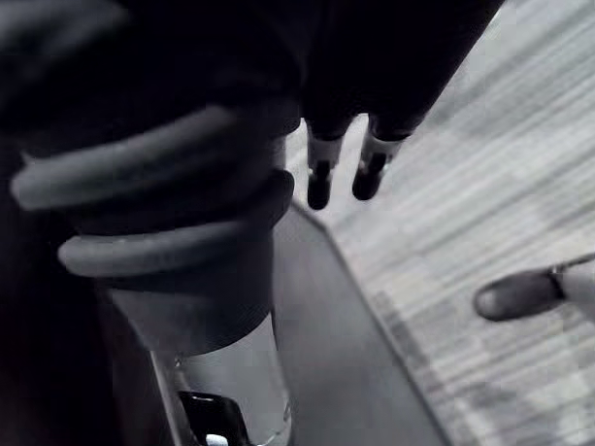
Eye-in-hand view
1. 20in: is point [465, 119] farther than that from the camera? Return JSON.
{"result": true}
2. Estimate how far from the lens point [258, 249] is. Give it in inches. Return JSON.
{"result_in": 2.5}
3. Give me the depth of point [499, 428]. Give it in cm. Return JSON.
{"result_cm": 47.1}
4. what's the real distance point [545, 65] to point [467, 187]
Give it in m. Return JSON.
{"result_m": 0.264}
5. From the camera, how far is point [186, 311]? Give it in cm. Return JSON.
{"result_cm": 6.3}
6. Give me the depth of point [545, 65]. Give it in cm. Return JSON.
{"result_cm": 57.1}
